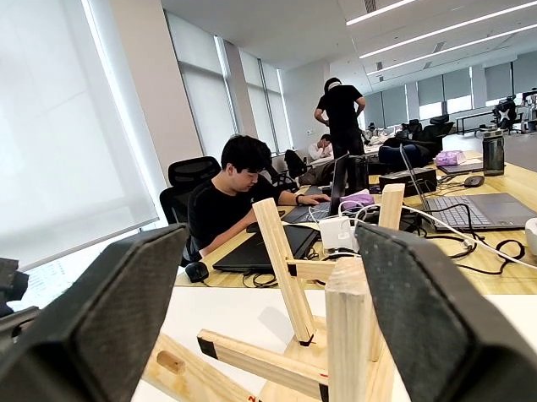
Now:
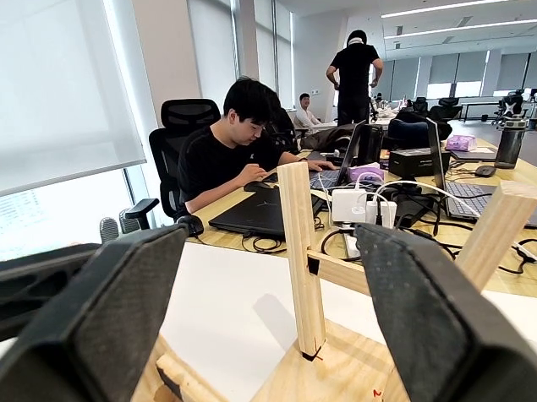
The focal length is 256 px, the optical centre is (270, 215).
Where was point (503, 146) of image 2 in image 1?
[486, 155]
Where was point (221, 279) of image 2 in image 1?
[223, 317]
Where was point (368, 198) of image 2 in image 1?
[351, 224]
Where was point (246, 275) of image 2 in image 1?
[245, 310]
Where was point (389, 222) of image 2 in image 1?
hidden
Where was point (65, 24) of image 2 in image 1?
[81, 113]
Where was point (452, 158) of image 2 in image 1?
[442, 173]
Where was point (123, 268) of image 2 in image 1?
on the gripper
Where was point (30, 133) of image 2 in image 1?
[54, 208]
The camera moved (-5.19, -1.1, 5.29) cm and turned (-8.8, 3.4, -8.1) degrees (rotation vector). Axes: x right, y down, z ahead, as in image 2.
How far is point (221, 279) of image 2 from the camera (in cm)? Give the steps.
In image 1: (223, 317)
Lens distortion: small
Corrected for the turn = (223, 317) rotated by (8.8, -3.4, 8.1) degrees = (199, 267)
Shift in x = 199 − 221 = -22 px
Pixels from centre = 199 − 270 = -71 px
Depth = (focal length × move right − pixels from centre × move ahead) / shift = (256 × (-5.19) − (-71) × 5.29) / (-22) = (-1328.64 − (-375.59)) / (-22) = -953.05 / (-22) = 43.3 cm
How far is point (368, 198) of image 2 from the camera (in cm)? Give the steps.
In image 1: (351, 224)
Lens distortion: small
Corrected for the turn = (351, 224) rotated by (8.8, -3.4, 8.1) degrees = (336, 195)
Shift in x = 336 − 368 = -32 px
Pixels from centre = 336 − 270 = 66 px
Depth = (focal length × move right − pixels from centre × move ahead) / shift = (256 × (-5.19) − 66 × 5.29) / (-32) = (-1328.64 − 349.14) / (-32) = -1677.78 / (-32) = 52.4 cm
